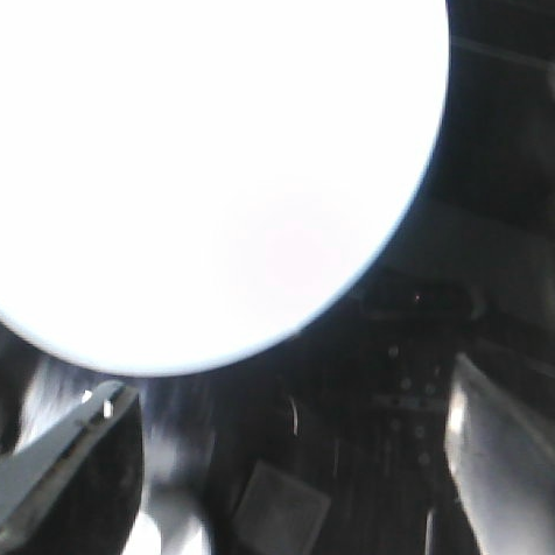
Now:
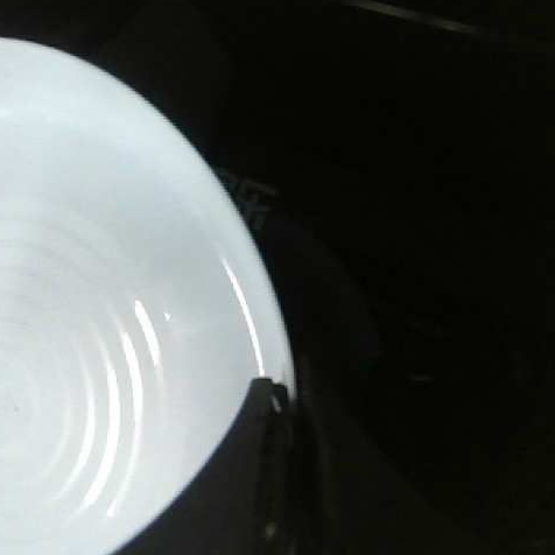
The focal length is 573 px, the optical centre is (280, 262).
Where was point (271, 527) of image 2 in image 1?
on the gripper
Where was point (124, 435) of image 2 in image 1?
out of view
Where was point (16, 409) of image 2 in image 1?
out of view
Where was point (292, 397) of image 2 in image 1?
on the gripper
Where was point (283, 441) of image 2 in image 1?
on the gripper
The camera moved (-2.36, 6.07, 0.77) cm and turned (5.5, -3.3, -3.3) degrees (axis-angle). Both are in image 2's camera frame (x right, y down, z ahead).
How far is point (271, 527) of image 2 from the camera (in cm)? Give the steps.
Match in image 1: it moves with the camera, so can't triangulate
Depth ≈ 6.6 cm
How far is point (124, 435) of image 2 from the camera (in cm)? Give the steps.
Match in image 1: out of view, so can't triangulate
Depth ≈ 13.6 cm
